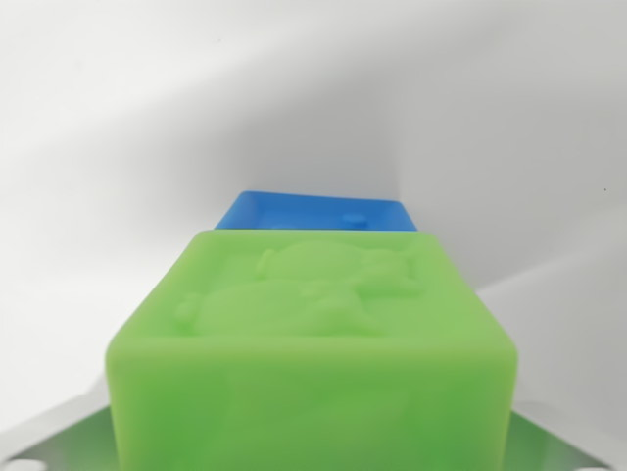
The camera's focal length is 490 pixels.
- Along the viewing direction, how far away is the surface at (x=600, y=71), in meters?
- Depth: 0.150 meters.
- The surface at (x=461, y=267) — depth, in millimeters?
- Around 169 millimeters.
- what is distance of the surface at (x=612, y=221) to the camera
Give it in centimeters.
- Looks like 16.5 centimeters.
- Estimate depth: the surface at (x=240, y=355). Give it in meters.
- I'd say 0.071 meters.
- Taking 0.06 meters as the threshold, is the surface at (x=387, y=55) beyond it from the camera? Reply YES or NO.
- YES
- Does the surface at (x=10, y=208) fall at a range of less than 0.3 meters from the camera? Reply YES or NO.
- YES
